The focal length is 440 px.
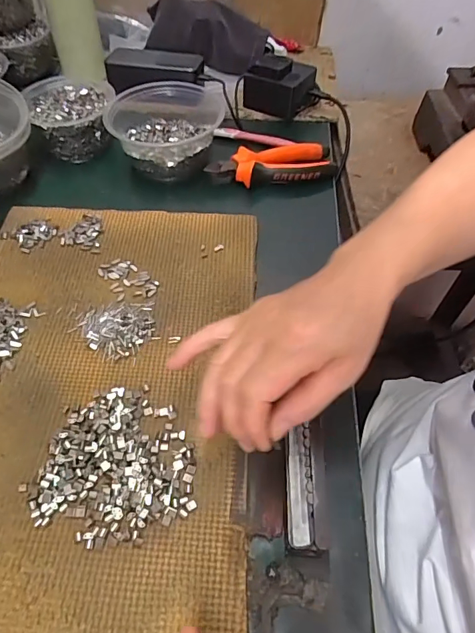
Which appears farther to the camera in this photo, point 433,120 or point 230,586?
point 433,120

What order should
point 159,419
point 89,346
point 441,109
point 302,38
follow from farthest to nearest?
point 302,38 → point 441,109 → point 89,346 → point 159,419

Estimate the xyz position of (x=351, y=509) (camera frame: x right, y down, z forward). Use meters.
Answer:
(0.076, 0.132, 0.299)

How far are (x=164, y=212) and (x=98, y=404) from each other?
0.228m

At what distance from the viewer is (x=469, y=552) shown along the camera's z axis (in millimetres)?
249

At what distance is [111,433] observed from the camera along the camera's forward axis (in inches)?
12.39

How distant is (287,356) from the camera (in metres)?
0.246

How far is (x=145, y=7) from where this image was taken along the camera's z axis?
699mm

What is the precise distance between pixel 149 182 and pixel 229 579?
0.422 meters

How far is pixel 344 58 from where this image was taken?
71.6cm

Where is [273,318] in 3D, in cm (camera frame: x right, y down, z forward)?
(2.0, 0.2, 26.2)

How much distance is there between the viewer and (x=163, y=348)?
365 mm

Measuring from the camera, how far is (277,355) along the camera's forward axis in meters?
0.247

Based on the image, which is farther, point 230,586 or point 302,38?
point 302,38

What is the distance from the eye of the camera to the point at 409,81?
2.456 ft

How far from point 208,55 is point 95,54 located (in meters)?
0.178

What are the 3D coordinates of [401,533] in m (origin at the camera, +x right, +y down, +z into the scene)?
(0.118, 0.159, 0.324)

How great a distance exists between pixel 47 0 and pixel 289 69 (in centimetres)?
34.0

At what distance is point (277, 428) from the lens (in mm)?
261

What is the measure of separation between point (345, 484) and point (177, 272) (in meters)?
0.238

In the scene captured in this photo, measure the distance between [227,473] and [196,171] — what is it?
1.124 ft

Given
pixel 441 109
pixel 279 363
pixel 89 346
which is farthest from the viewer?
pixel 441 109
